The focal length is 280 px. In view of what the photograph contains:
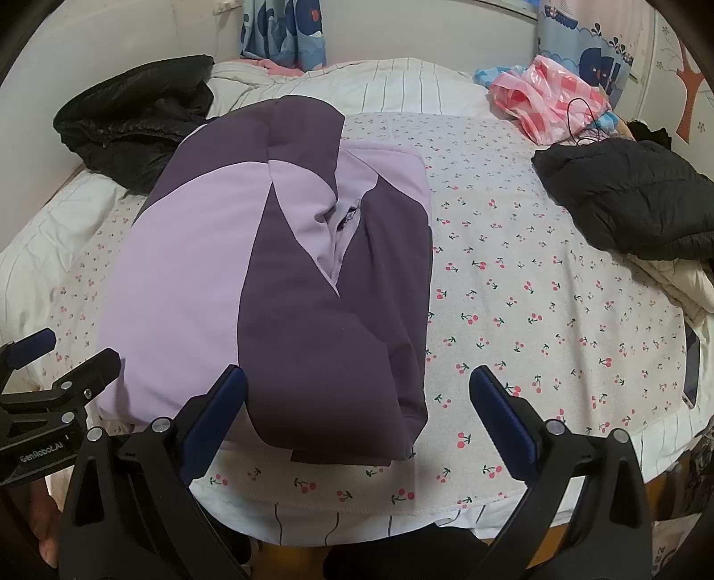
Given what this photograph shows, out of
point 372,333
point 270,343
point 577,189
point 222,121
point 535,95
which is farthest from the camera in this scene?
point 535,95

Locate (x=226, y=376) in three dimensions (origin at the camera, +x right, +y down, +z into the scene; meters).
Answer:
(-0.051, 0.035, 0.098)

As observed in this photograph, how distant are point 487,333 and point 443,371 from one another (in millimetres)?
63

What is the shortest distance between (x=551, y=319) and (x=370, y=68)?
37.73 inches

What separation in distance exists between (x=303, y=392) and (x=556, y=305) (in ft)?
0.965

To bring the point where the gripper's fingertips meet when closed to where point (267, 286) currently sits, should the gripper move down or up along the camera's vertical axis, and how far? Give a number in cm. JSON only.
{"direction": "up", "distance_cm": 3.9}

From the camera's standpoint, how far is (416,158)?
11.29 inches

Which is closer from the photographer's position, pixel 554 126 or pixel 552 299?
pixel 552 299

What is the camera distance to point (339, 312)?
15.1 cm

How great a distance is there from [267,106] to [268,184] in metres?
0.111

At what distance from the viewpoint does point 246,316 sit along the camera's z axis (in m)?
0.131

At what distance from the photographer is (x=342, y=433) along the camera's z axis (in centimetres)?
12.2

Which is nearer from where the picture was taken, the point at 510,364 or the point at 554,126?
the point at 510,364

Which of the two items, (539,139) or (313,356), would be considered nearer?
(313,356)

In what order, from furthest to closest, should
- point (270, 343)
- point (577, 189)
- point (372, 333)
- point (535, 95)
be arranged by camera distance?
1. point (535, 95)
2. point (577, 189)
3. point (372, 333)
4. point (270, 343)

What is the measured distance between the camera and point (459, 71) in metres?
0.768

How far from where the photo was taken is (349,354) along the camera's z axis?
138 millimetres

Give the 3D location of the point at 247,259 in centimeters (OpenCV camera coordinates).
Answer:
(-6.2, -1.8, 15.0)

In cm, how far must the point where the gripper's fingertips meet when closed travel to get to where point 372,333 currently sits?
3.4

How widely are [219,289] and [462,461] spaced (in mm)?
217

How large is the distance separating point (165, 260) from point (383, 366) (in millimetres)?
153

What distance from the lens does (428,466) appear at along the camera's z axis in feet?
0.586

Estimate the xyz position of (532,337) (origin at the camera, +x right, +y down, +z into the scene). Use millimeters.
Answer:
(187, 49, 240)

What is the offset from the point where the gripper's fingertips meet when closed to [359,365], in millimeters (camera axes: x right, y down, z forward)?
(1, 2, 8)

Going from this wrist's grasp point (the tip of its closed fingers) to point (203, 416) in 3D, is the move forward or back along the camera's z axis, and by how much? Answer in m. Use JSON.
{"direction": "back", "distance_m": 0.058}

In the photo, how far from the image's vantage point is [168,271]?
14.4 cm

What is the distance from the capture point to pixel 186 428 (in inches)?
2.48
